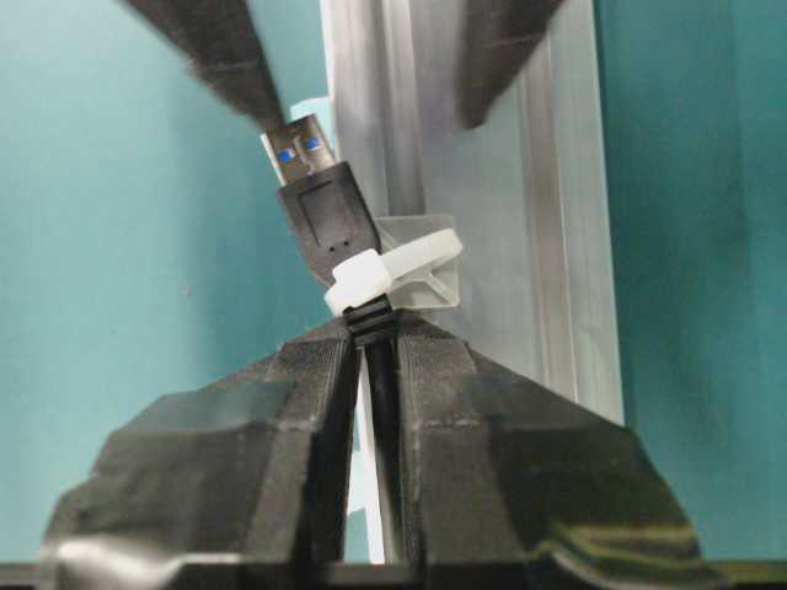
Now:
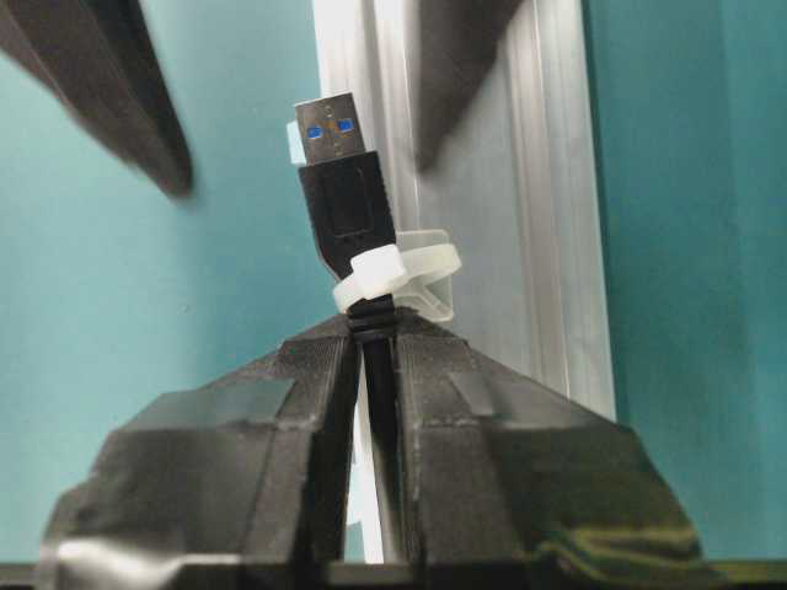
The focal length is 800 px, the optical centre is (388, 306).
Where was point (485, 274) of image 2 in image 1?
[491, 261]
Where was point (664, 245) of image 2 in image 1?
[673, 232]
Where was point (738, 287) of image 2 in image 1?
[747, 275]
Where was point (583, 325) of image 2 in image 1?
[591, 313]
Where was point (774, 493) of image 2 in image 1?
[780, 484]
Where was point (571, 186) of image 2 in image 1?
[579, 171]
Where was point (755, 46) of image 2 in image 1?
[767, 29]
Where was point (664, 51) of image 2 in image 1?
[675, 34]
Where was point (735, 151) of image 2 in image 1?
[746, 137]
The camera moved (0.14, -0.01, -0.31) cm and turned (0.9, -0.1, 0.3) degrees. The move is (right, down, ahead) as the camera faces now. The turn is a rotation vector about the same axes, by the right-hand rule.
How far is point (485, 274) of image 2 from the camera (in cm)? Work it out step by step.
Same point in image 1: (491, 261)
Lens distortion: small
Corrected for the turn = (491, 261) rotated by (-0.9, 0.1, -0.3) degrees = (492, 273)
Disparity in x = 492 - 485 = 7 px, too small to triangulate
Depth ~ 19.1 cm
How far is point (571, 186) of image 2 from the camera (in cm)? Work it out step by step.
Same point in image 1: (579, 171)
Lens distortion: small
Corrected for the turn = (579, 171) rotated by (-0.9, 0.1, -0.3) degrees = (579, 183)
Disparity in x = 579 - 571 = 8 px, too small to triangulate
Depth ~ 19.1 cm
